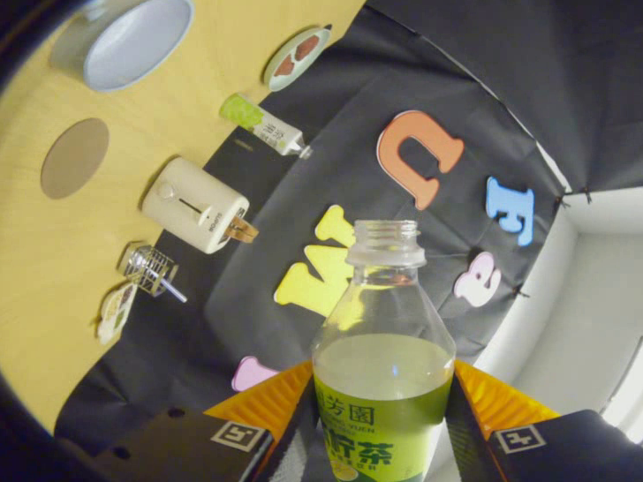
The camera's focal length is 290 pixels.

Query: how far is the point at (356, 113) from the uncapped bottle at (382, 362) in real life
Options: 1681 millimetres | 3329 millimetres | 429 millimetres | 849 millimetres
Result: 849 millimetres
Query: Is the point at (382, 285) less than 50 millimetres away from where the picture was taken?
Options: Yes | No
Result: No
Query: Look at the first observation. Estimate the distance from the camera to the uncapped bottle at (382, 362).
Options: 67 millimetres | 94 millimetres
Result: 94 millimetres
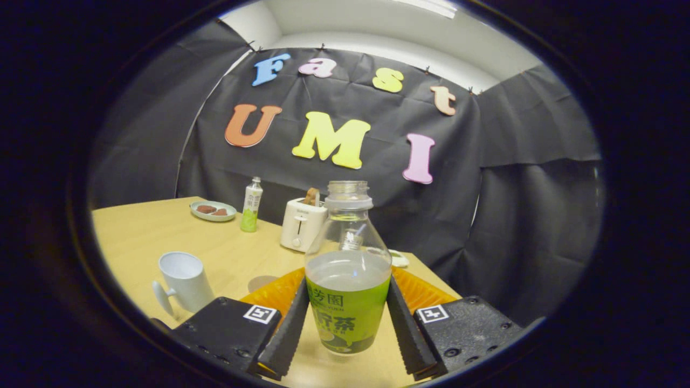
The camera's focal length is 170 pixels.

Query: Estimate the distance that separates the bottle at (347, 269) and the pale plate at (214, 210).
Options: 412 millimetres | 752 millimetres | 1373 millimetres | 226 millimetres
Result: 752 millimetres
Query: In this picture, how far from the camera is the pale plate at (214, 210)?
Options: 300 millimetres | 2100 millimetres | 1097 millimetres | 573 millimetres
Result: 573 millimetres
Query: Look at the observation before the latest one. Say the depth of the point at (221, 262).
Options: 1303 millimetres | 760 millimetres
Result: 760 millimetres
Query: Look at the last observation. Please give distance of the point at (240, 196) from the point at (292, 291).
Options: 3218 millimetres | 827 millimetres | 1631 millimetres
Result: 827 millimetres
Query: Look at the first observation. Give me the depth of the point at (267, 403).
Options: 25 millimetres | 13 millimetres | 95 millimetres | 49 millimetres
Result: 95 millimetres
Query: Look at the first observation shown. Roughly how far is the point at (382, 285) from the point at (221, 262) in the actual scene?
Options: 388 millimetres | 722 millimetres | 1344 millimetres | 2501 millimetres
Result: 722 millimetres
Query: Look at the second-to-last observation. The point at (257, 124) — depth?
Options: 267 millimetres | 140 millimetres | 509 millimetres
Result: 509 millimetres
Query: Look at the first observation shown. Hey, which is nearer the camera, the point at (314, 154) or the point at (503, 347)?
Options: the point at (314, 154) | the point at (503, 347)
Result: the point at (314, 154)
